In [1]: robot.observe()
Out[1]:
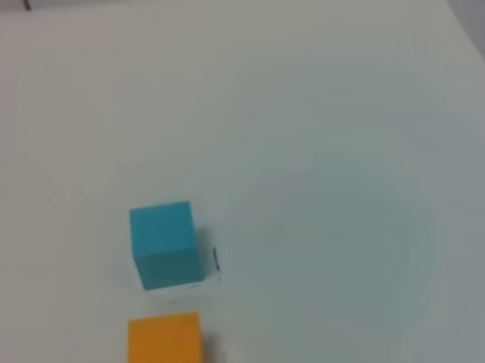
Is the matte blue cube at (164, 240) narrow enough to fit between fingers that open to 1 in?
No

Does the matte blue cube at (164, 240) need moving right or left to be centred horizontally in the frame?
right

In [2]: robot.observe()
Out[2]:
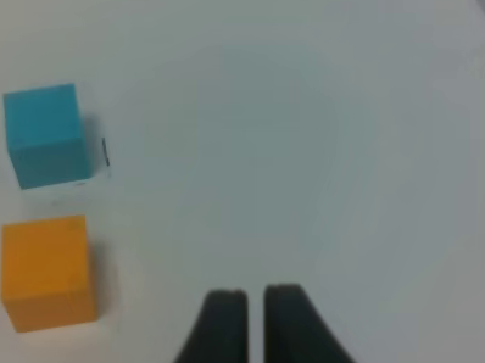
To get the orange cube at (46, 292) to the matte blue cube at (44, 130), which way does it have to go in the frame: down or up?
up

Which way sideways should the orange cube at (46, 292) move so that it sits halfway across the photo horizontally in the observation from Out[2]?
right

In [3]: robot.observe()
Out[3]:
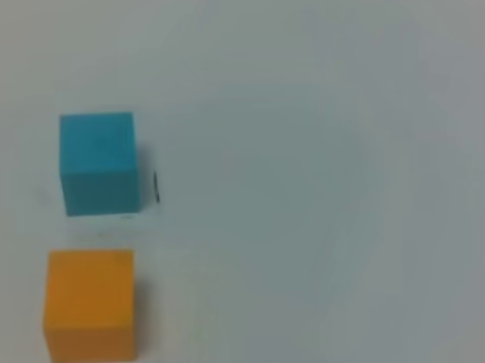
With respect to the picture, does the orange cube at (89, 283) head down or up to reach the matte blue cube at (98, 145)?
up

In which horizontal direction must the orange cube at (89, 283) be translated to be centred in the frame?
right

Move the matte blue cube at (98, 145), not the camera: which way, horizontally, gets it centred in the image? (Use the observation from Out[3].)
right

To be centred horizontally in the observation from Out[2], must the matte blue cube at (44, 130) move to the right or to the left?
right

